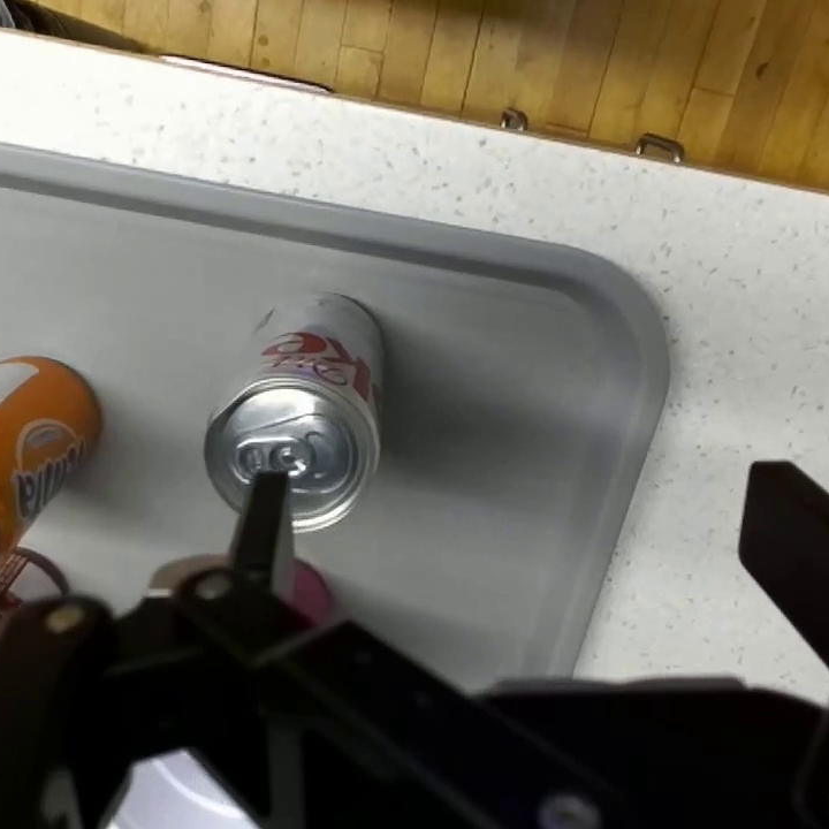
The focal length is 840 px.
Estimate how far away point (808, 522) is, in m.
0.137
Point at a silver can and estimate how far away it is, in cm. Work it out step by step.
Location: (293, 427)
Edge pixels: (240, 377), (380, 447)
Span in the image = sqrt((380 - 240)**2 + (447 - 377)**2) = 157 px
Actual span ~ 4.9 cm
Distance = focal length * actual span / span in the image = 840 * 4.9 / 157 = 26.2 cm
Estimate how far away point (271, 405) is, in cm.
25.9
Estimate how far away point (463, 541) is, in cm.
39.4
